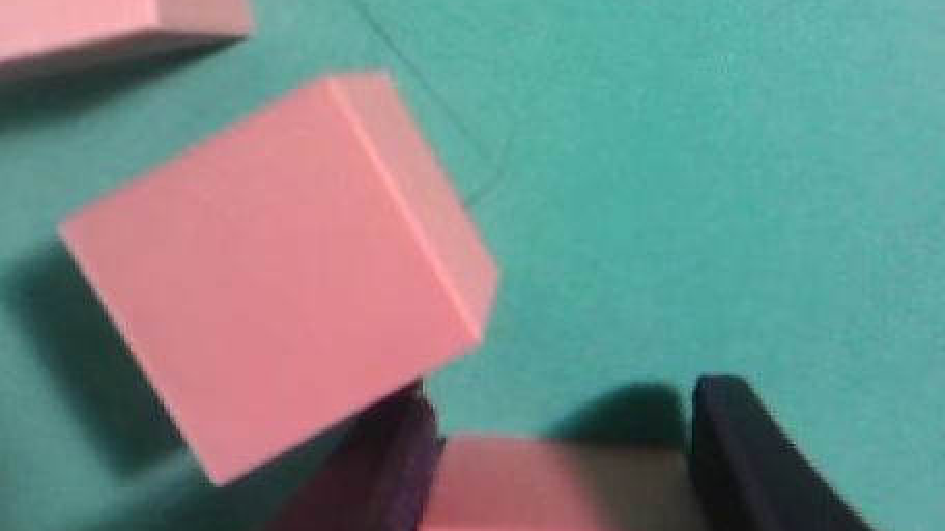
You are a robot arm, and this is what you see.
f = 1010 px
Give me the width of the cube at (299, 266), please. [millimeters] 37 mm or so.
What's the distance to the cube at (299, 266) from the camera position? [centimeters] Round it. Depth: 10 cm.
